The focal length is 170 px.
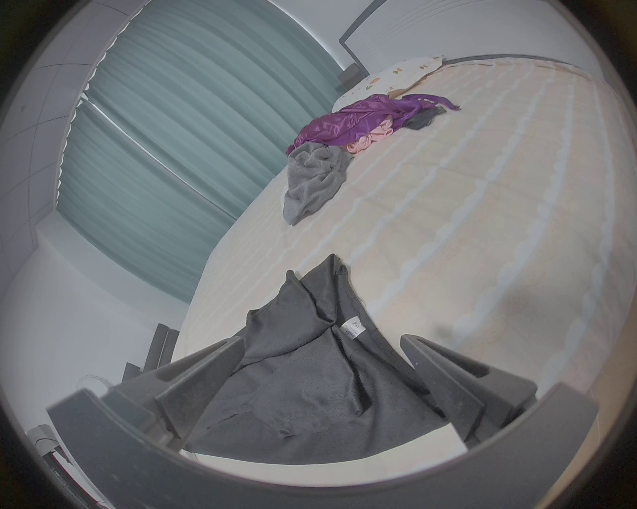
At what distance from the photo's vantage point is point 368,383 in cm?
12.7

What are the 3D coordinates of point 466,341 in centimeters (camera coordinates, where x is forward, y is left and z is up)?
(9.9, -11.6, -6.8)

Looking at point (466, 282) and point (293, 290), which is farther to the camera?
point (293, 290)

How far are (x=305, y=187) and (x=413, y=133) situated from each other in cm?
26.9

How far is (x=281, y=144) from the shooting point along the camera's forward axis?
1.332m

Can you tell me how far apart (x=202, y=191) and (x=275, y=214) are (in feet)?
4.295

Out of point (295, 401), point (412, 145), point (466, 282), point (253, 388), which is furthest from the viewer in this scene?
point (412, 145)

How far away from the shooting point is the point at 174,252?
5.467ft

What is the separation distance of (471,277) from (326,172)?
1.106ft

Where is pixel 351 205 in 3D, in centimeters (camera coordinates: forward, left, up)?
(30.0, -6.1, 8.7)

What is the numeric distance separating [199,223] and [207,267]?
29.13 inches

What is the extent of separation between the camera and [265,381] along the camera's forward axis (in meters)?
0.190

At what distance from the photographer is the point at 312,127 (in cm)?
42.1

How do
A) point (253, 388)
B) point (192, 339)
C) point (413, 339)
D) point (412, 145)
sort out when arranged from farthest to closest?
point (192, 339) > point (412, 145) > point (253, 388) > point (413, 339)

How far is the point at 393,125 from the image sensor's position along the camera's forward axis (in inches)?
13.90

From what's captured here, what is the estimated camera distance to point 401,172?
10.08 inches

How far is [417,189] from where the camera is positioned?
0.703 ft

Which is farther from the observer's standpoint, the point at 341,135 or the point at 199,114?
the point at 199,114

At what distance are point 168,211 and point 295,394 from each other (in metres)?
2.041

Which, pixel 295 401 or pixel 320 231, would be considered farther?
pixel 320 231

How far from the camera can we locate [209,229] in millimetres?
1615

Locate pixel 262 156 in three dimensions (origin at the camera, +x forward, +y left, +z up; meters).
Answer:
(1.357, 0.496, 0.864)

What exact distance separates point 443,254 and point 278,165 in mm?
1588
